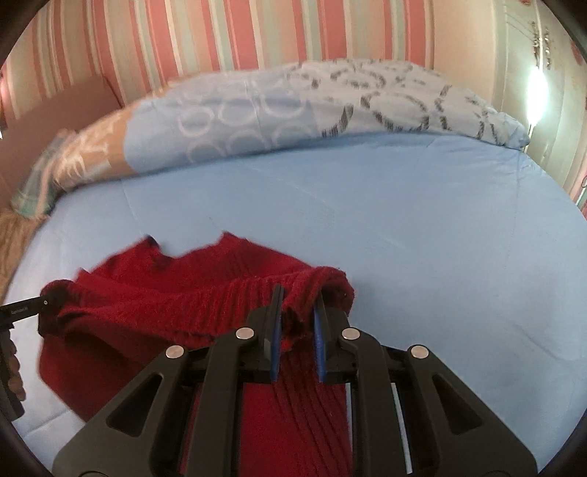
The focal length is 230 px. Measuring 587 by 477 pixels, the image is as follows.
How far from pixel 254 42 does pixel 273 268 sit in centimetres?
135.3

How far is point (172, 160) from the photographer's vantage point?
462 mm

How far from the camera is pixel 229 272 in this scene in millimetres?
237

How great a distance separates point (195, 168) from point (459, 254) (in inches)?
20.67

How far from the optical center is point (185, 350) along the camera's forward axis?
0.214 feet

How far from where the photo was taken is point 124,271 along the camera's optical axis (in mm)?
249

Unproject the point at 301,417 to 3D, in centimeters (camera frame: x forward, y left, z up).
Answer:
(13.2, -0.6, -14.1)

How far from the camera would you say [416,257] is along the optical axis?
0.244 meters

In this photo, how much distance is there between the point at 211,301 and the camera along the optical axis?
7.59 inches

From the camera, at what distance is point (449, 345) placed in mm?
166

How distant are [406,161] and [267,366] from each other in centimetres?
43.6

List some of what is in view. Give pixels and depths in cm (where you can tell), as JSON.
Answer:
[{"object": "pink striped wall", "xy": [219, 32]}, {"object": "sweater", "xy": [153, 304], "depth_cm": 19.4}]

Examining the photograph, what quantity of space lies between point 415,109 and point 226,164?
44.4 cm

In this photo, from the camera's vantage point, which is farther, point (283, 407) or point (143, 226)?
point (143, 226)

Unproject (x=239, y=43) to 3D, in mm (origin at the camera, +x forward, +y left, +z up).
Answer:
(936, 318, 1105)

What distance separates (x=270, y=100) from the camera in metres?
0.415

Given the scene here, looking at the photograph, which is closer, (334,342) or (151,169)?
(334,342)

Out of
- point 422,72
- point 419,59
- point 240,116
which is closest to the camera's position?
point 240,116
